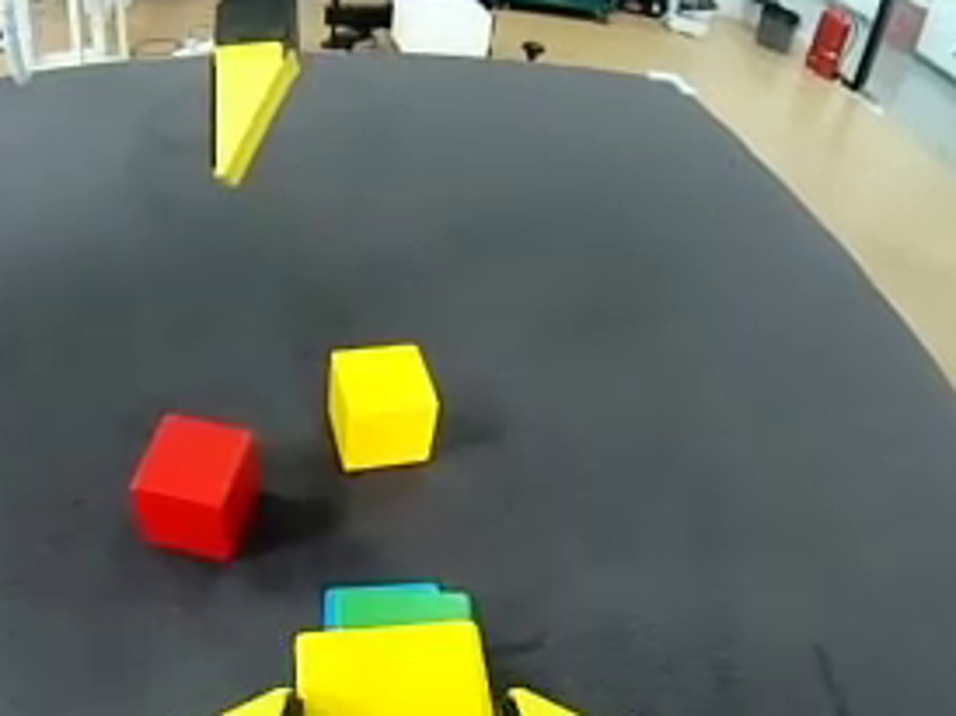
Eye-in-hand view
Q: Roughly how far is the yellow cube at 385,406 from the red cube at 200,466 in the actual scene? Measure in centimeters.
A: 6.2 cm.
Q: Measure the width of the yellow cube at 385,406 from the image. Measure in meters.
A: 0.035 m.
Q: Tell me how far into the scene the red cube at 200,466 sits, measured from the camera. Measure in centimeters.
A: 21.0 cm.
